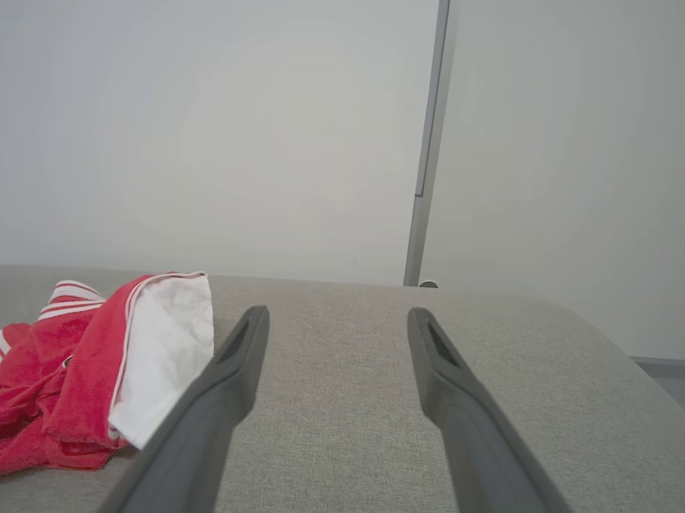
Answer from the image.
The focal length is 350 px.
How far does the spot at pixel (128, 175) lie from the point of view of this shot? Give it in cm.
64.3 centimeters

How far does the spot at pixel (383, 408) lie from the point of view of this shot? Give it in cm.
27.0 centimeters

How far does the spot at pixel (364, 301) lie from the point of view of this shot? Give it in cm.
44.1 centimeters

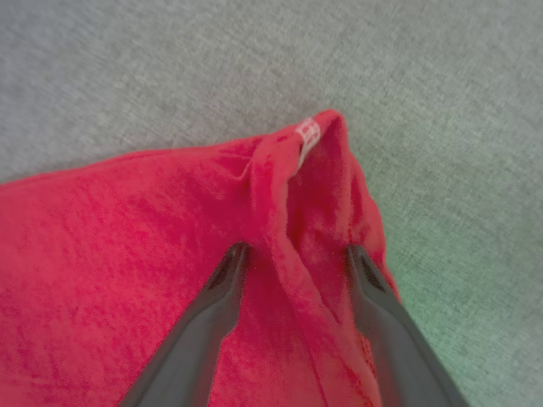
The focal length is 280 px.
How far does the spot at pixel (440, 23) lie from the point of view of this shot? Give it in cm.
8.4 centimeters

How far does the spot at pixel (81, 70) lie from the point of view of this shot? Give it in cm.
9.7 centimeters

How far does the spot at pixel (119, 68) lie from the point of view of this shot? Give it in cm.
9.6 centimeters

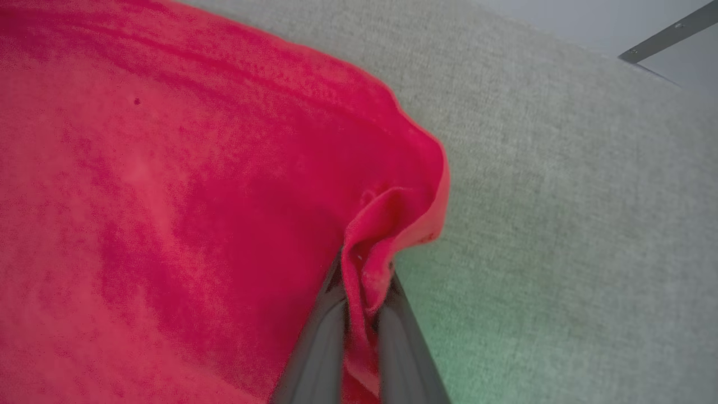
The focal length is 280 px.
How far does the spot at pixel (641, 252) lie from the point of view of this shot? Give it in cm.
8.5 centimeters

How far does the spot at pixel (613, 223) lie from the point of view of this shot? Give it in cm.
8.7 centimeters

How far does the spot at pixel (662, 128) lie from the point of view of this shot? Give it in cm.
8.8 centimeters

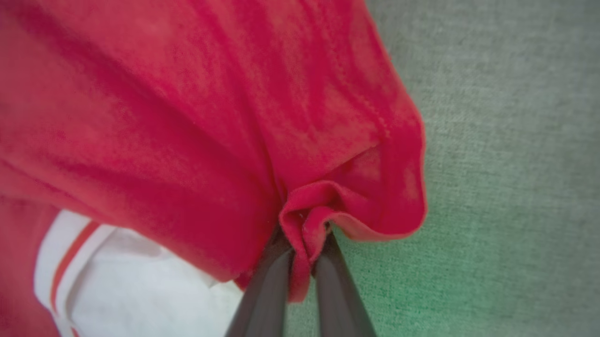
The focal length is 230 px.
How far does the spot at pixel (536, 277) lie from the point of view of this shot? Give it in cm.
8.7 centimeters

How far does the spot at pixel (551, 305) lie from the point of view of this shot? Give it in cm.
8.8 centimeters

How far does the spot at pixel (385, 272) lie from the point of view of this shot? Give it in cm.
9.5 centimeters

